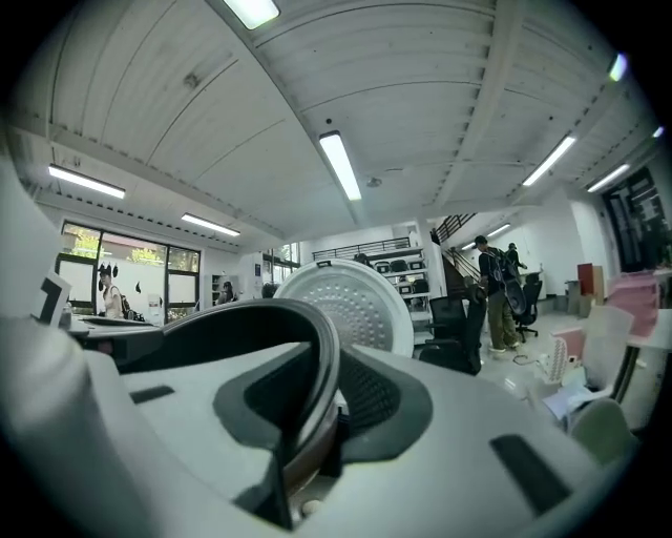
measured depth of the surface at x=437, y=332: 1.8 m
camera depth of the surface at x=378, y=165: 2.0 m
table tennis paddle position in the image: no table tennis paddle in view
